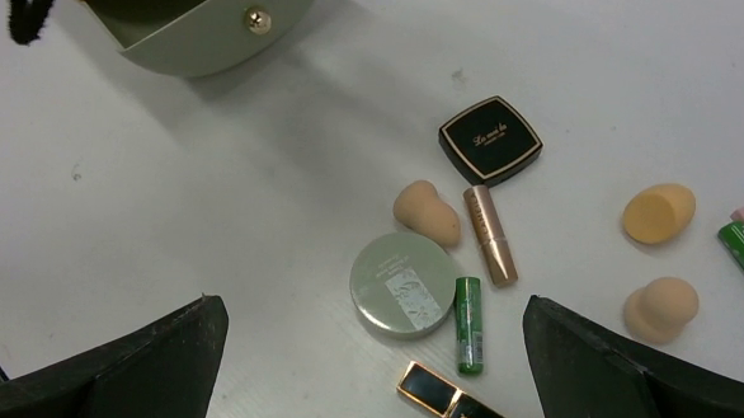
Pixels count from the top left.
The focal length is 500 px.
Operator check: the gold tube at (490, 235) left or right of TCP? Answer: Right, as far as I can tell.
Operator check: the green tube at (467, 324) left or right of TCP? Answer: Right, as far as I can tell.
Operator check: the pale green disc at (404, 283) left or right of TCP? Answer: Right, as far as I can tell.
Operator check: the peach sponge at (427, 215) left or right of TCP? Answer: Right, as far as I can tell.
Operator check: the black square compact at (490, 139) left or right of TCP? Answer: Right, as far as I can tell.
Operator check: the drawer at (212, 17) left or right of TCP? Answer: Left, as far as I can tell.
